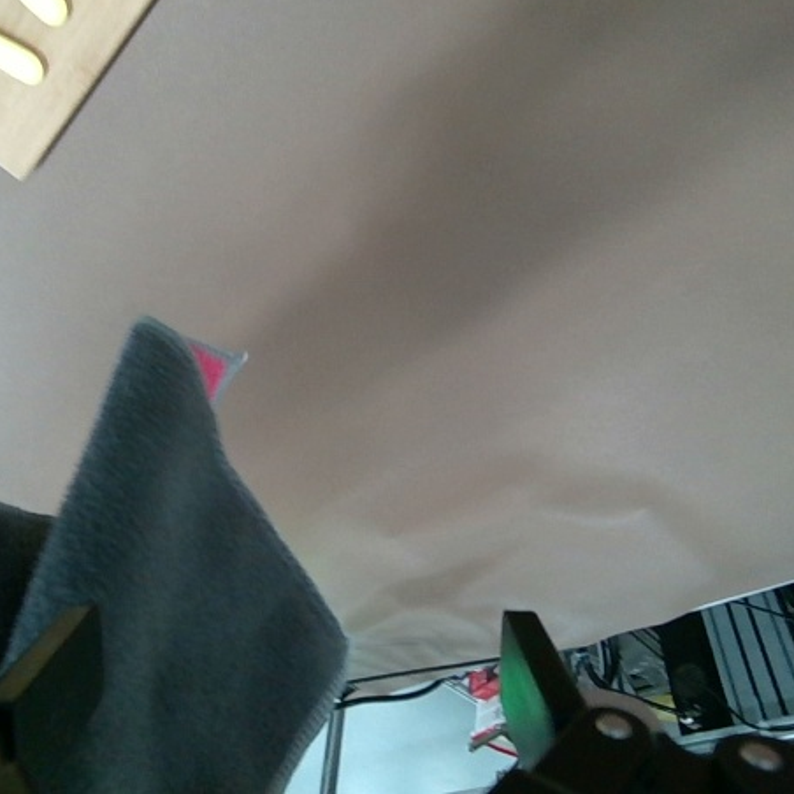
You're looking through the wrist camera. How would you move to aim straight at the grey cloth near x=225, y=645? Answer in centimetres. left 3.0 / down 3.6
